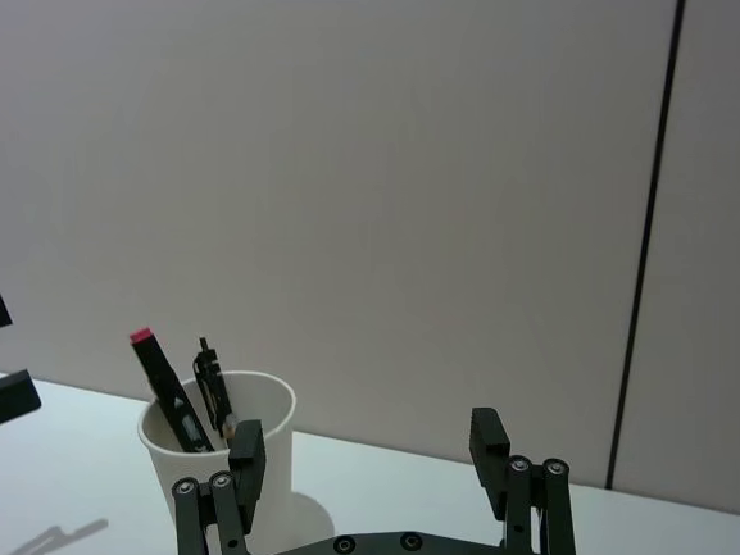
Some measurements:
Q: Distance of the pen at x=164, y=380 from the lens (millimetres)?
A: 290 millimetres
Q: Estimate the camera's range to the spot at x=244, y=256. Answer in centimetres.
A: 42.2 centimetres
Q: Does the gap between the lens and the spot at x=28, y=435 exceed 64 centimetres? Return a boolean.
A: False
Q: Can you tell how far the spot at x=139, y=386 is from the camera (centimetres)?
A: 51.5 centimetres
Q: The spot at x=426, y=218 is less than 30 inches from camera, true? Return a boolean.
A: True
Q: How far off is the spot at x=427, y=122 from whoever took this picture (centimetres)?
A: 33.8 centimetres
